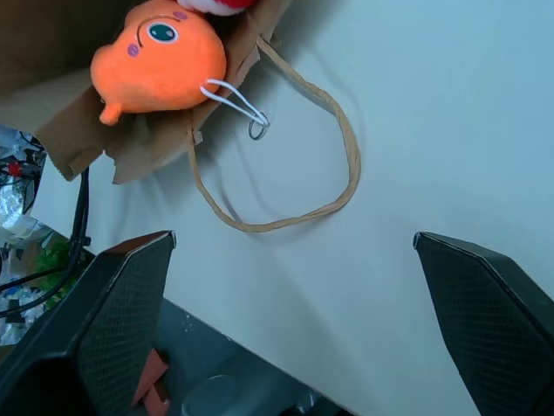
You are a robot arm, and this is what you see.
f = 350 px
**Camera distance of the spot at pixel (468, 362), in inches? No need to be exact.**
Roughly 3 in from the viewpoint.

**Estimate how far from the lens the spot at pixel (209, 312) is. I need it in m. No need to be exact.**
0.22 m or so.

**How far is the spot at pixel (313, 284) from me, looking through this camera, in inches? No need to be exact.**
I'd estimate 7 in.

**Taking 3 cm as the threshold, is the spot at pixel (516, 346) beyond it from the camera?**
yep

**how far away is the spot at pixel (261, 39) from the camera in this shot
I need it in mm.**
Its depth is about 191 mm.

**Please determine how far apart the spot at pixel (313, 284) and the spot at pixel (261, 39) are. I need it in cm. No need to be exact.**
Looks like 13 cm.

